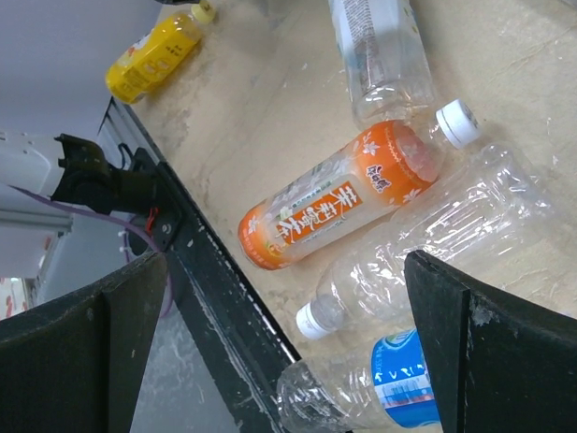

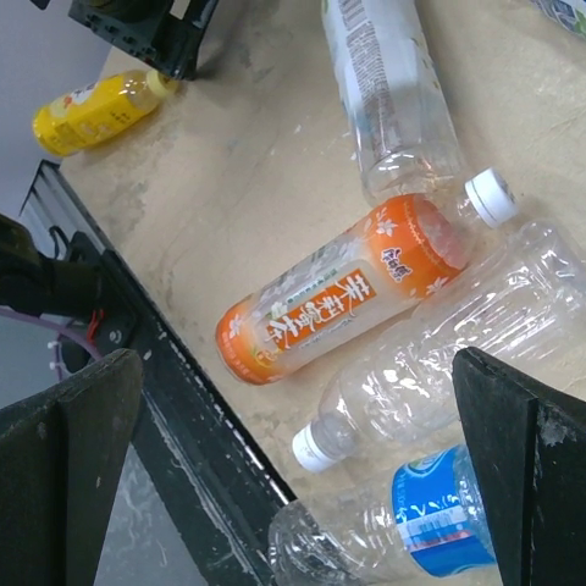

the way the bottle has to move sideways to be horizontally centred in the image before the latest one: left.
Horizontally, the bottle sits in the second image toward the right.
